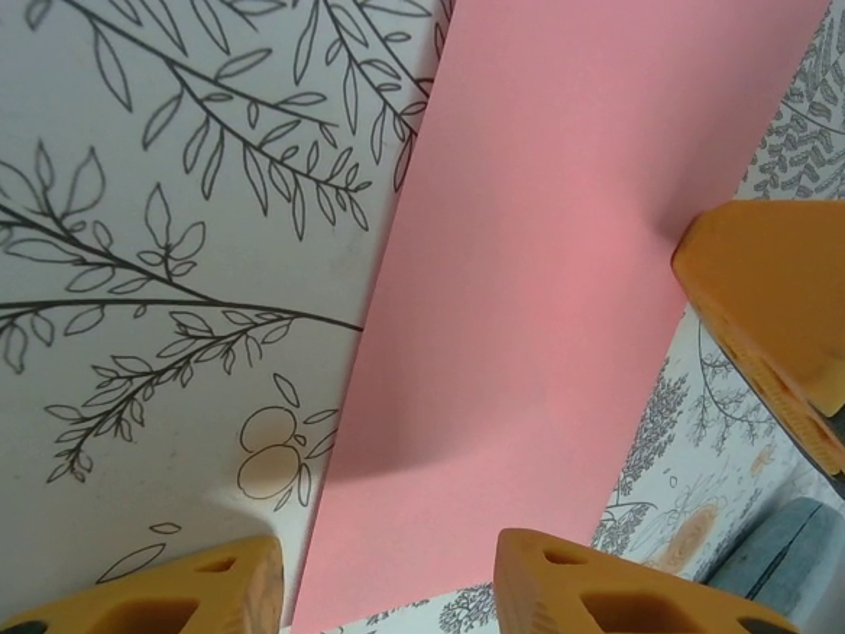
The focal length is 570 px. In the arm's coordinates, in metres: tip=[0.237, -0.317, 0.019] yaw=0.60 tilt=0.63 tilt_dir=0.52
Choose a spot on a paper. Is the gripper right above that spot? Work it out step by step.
Paper: pixel (556, 290)
Spot straight below the gripper: (351, 521)
Offset right in the image ~ 0.046 m
Offset up in the image ~ 0.032 m
Image right, in the arm's axes = (cos(yaw), sin(yaw)) = (cos(0.60), sin(0.60)) = (0.825, 0.565)
Image up, in the arm's axes = (-sin(yaw), cos(yaw)) = (-0.565, 0.825)
Move = offset right * image right + offset up * image up = 0.046 * (0.825, 0.565) + 0.032 * (-0.565, 0.825) = (0.020, 0.052) m
New position = tip + move = (0.237, -0.317) + (0.020, 0.052) = (0.257, -0.265) m
Distance to move = sqrt(0.020**2 + 0.052**2) = 0.056 m
Lined up (within 0.02 m)? 0.056 >= 0.02, so no
